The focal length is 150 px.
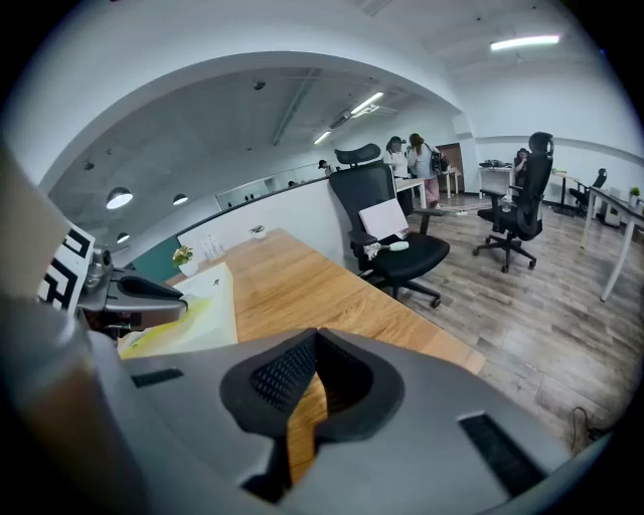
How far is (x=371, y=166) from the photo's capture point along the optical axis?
1.04 metres

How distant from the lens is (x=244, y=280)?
0.41 meters

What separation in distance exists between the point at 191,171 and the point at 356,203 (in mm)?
6060

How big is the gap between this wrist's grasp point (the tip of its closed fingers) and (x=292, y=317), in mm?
143

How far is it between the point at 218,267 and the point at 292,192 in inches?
27.25

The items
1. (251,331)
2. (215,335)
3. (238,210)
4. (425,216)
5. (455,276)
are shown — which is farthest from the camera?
(455,276)

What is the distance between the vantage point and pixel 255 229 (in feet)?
2.52

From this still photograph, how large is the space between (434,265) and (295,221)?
89.4cm

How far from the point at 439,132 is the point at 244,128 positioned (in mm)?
5412

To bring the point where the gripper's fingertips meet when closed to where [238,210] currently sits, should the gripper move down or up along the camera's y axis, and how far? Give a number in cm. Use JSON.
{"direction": "up", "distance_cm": 30.4}

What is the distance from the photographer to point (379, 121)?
3.76 metres

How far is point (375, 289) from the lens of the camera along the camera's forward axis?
0.24m

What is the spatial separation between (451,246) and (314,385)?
79.79 inches

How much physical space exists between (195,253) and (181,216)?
5493 mm

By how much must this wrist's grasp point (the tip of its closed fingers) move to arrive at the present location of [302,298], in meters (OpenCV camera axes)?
(-0.025, 0.029, 0.165)

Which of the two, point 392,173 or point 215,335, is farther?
point 392,173

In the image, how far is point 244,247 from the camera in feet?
2.43

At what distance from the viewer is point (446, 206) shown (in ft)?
8.61

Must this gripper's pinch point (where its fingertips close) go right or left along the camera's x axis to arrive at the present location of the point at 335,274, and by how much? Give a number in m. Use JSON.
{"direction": "right", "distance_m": 0.040}

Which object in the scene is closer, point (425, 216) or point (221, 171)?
point (425, 216)

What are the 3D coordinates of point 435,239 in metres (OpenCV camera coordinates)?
(0.771, -0.092, 0.868)

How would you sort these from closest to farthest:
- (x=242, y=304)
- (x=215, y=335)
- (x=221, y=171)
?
(x=215, y=335) < (x=242, y=304) < (x=221, y=171)

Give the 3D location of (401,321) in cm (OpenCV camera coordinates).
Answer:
(10.6, 8.8, 17.3)

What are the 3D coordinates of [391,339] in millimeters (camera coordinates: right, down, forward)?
(86, 102, 156)

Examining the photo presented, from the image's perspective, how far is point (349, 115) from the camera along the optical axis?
11.229 feet

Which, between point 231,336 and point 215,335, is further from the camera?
point 231,336

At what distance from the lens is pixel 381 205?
39.49 inches
